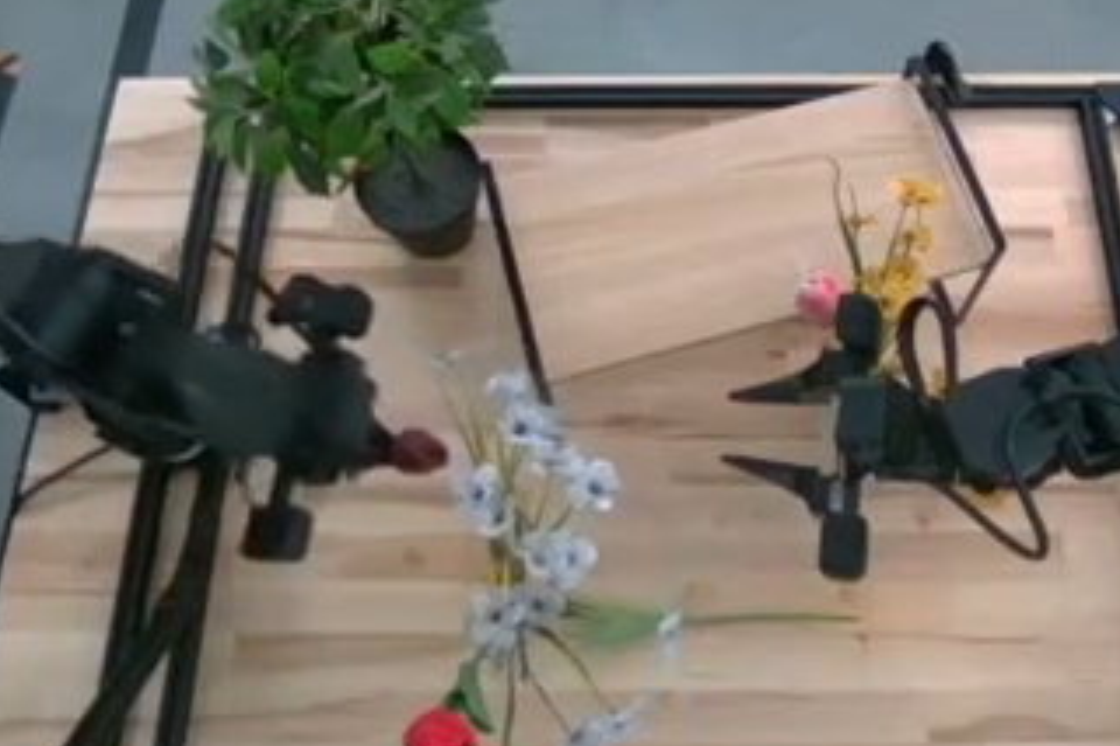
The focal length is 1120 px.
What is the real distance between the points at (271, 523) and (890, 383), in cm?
39.3
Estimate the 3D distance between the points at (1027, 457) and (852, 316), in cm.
16.4
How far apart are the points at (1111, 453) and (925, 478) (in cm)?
11.4
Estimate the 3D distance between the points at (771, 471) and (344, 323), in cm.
30.2
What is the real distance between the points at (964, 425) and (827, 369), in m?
0.130
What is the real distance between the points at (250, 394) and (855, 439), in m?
0.352
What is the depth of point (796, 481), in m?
0.737
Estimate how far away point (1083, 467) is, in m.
0.672
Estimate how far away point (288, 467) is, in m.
0.722
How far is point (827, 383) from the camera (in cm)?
75.7
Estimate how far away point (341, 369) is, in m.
0.681
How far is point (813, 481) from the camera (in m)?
0.722
